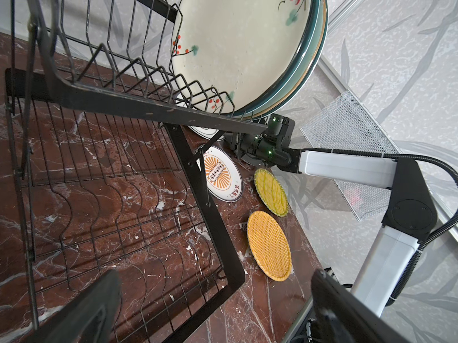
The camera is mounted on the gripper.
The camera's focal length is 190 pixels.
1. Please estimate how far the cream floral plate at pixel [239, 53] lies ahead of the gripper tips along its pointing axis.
Close to 22.1 cm.
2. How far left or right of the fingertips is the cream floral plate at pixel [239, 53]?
3.1 cm to the right, approximately.
